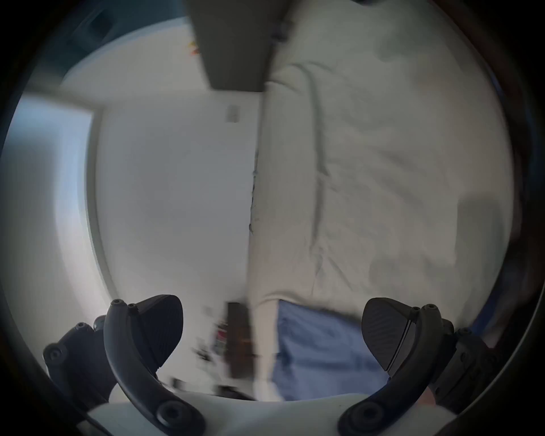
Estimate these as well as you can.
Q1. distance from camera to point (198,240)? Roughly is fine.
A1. I'd estimate 146 cm.

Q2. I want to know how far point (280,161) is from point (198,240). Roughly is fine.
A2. Roughly 125 cm in a straight line.

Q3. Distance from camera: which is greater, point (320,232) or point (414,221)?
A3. The more distant is point (320,232).

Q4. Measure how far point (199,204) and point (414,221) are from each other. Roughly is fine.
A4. roughly 151 cm

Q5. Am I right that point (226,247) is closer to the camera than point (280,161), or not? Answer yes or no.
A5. no

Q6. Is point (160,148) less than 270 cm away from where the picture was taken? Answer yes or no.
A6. yes

